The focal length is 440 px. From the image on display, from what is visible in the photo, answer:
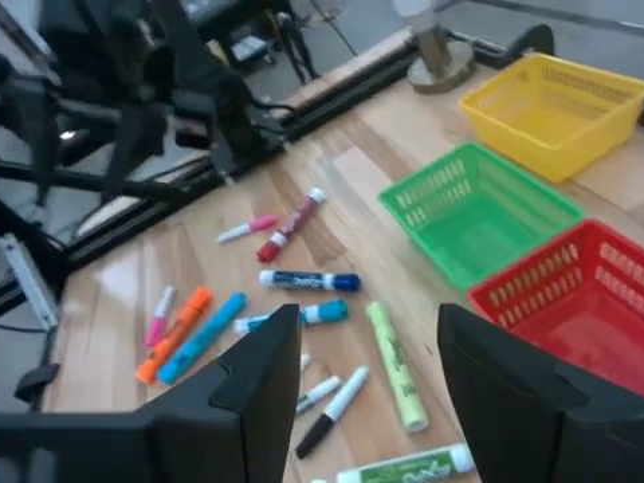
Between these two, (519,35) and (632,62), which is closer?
(519,35)

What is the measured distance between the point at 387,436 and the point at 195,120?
0.289 meters

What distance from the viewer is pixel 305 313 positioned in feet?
1.382

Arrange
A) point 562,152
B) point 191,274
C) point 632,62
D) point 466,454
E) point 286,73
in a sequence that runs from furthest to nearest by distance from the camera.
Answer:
point 286,73 → point 632,62 → point 191,274 → point 562,152 → point 466,454

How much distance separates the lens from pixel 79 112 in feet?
1.059

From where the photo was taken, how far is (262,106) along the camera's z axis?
0.708 metres

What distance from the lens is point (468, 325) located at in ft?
0.296

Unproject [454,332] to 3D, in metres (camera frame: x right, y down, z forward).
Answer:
(0.028, 0.019, 0.092)

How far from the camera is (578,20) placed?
87.19 inches

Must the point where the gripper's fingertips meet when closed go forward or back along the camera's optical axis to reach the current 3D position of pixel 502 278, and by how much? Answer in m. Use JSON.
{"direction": "forward", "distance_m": 0.205}

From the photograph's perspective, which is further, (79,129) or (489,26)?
(489,26)

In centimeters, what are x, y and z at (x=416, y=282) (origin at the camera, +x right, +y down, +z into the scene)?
(9.0, 3.9, 41.1)

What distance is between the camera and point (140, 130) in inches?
13.14

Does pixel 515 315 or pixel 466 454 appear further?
pixel 515 315

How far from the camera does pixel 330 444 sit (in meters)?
0.333

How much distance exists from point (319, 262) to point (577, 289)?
0.251m

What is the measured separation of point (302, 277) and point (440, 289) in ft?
0.466

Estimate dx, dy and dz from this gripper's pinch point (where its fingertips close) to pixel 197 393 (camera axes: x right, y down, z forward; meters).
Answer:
(-0.030, 0.003, -0.046)

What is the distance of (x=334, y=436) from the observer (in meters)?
0.337

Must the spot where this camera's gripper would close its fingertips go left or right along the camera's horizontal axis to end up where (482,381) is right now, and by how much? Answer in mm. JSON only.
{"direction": "right", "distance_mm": 18}

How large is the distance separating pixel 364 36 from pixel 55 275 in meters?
2.930

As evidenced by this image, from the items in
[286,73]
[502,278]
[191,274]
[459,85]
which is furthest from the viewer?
[286,73]

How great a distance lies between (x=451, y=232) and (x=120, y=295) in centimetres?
44.6

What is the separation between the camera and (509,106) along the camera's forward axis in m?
0.506

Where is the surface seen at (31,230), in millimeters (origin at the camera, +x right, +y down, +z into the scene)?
(-431, -17, 645)

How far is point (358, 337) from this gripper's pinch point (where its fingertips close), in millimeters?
293

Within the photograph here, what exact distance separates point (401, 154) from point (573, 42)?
2107 mm
